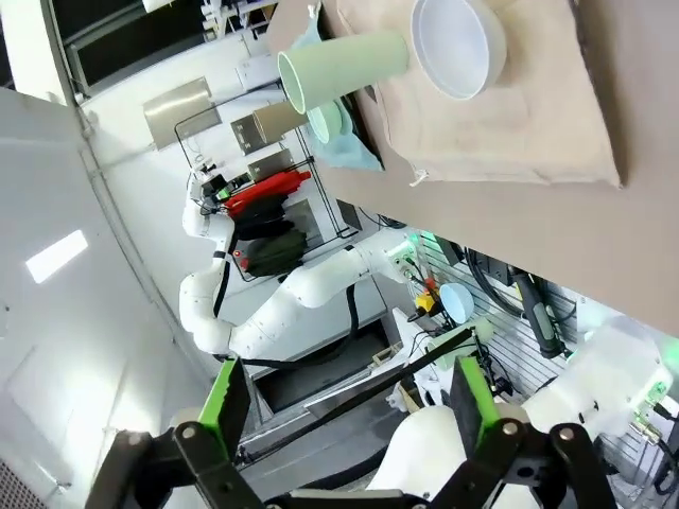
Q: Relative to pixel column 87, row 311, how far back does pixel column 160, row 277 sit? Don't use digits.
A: One hundred sixty-nine centimetres.
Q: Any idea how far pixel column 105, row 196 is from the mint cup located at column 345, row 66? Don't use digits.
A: Three hundred ninety-eight centimetres.
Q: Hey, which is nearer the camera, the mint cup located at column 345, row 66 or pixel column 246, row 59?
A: The mint cup located at column 345, row 66.
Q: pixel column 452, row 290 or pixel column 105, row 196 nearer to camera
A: Pixel column 452, row 290.
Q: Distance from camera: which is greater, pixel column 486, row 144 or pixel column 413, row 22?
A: Pixel column 486, row 144.
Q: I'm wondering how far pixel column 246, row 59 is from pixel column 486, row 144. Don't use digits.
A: Three hundred ninety-seven centimetres.
